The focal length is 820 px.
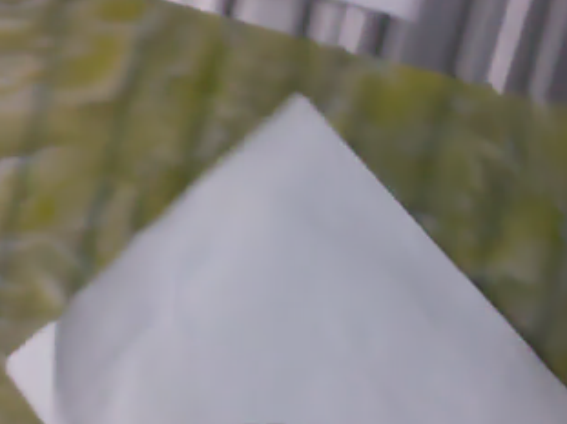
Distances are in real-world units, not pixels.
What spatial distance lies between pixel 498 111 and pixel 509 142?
17 mm

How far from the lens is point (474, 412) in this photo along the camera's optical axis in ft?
1.392

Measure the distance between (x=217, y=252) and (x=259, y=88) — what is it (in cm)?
8.5

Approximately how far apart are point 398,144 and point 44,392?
0.218 m

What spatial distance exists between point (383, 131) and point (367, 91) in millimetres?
22

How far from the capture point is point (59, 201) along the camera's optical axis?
410 millimetres

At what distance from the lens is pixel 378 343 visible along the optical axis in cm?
42.0

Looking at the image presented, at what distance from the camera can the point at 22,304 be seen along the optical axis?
412mm

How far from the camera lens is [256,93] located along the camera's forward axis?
0.412 m

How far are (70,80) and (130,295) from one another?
0.111 meters

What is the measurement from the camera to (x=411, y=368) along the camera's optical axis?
1.384 ft

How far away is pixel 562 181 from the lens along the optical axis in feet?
1.383

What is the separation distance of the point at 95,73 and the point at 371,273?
17.0 centimetres

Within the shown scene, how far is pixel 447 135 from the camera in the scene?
0.417m

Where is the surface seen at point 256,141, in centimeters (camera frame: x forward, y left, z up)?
(41.3, 1.4, 3.6)

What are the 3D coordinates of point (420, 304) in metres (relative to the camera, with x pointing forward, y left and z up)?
(0.420, -0.070, -0.047)

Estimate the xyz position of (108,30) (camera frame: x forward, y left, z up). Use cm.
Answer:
(40.7, 8.6, 9.0)

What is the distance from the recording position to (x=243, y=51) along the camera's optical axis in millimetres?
410
